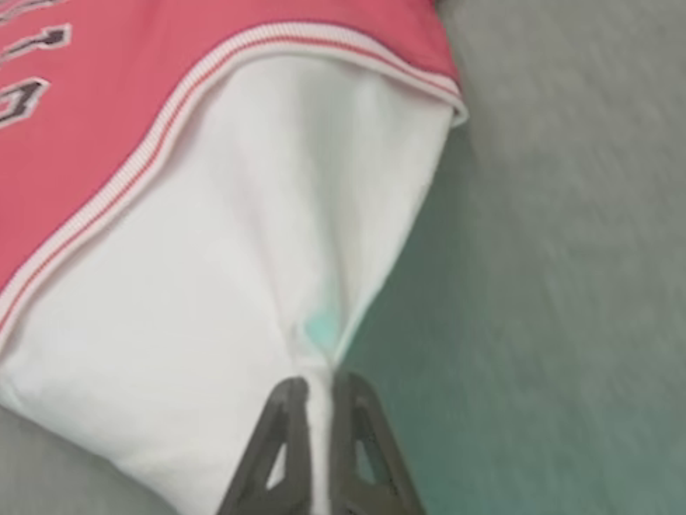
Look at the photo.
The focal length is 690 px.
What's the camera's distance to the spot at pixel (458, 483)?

14.3 centimeters

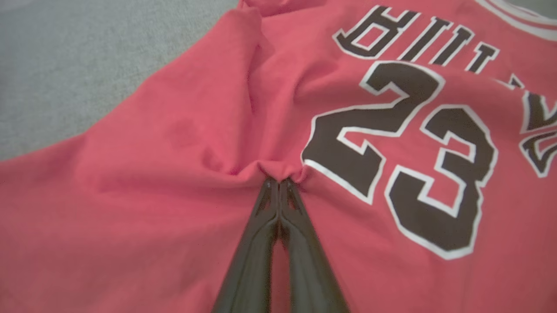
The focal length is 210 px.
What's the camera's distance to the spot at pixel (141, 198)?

9.4 centimeters

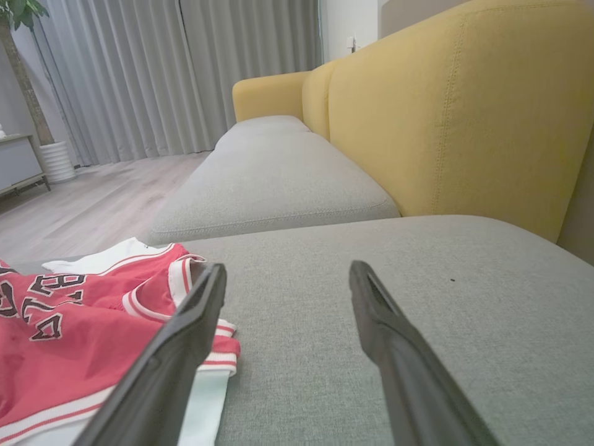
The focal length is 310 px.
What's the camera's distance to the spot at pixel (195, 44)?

337.0 centimeters

